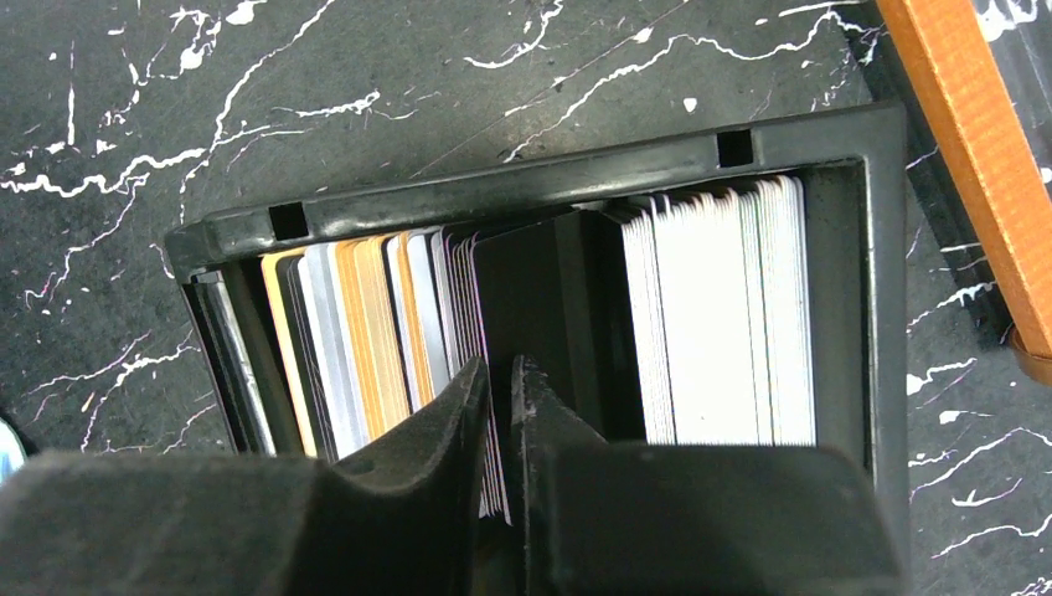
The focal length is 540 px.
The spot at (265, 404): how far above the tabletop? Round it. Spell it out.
four centimetres

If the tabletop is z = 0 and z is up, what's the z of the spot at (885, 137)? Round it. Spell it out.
six centimetres

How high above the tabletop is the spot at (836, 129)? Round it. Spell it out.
six centimetres

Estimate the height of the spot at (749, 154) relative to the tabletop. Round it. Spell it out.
six centimetres

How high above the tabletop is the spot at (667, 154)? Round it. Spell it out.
six centimetres

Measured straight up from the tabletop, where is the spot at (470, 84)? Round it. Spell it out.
zero centimetres

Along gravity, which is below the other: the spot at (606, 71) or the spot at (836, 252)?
the spot at (606, 71)

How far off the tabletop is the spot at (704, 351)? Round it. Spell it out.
five centimetres

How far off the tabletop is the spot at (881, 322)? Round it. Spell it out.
six centimetres

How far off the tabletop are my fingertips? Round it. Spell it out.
four centimetres

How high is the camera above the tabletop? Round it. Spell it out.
nineteen centimetres

